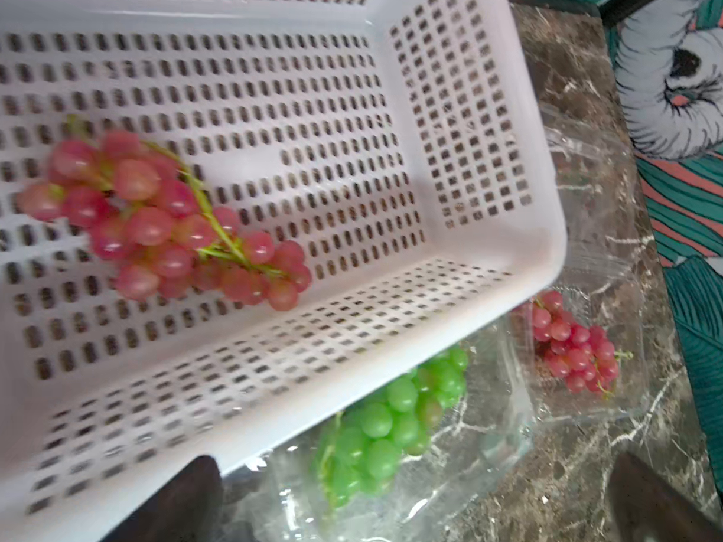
### Depth comparison between the point at x=135, y=34 and the basket near x=455, y=108: which is farther?
basket near x=455, y=108

### Work out whether the point at x=583, y=178 or the point at x=456, y=327 is the more distant one.
point at x=583, y=178

### What's the camera depth reading for the point at x=510, y=541? (in centimetres)
35.0

### How far is the point at x=667, y=233 to the basket near x=455, y=108? (in centimetres)
48.5

